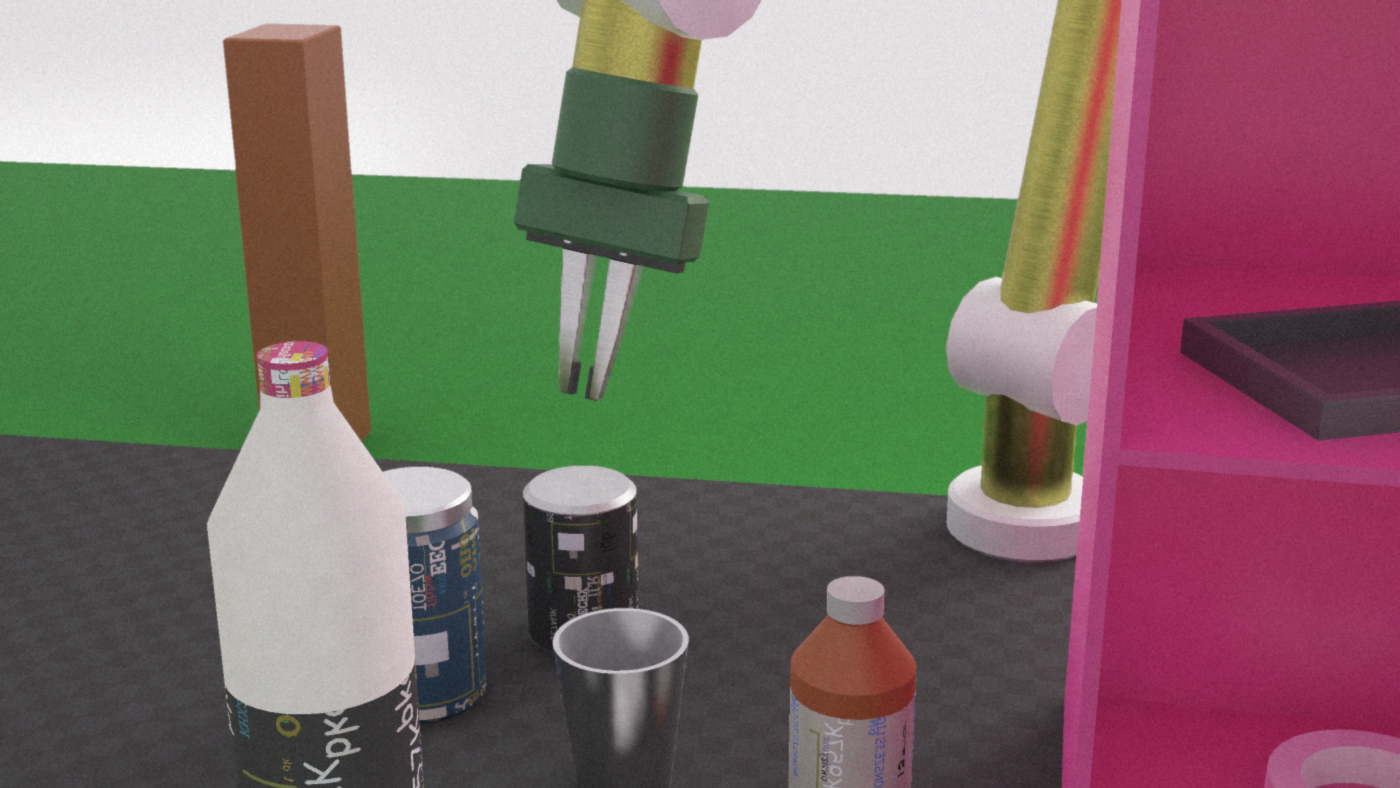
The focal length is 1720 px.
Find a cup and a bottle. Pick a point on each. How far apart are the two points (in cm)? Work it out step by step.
Cup: pixel (622, 705), depth ≈ 92.5 cm
Bottle: pixel (852, 696), depth ≈ 88.8 cm
Offset in the image plane ≈ 12.1 cm
Depth offset = 92.5 − 88.8 = 3.7 cm
Distance = √(offset in the image plane² + depth offset²) = √(12.1² + 3.7²) = 12.7 cm
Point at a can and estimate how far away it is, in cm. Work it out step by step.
Pixel: (578, 546)
Edges: (526, 562), (637, 557)
Apparent span = √((637 − 526)² + (562 − 557)²) = 111 px
Physical span ≈ 7.2 cm
Distance from the camera = focal length × physical span ÷ apparent span = 1720 × 7.2 ÷ 111 = 111.6 cm
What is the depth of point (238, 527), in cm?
74.9
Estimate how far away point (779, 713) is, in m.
1.065
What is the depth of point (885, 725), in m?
0.898
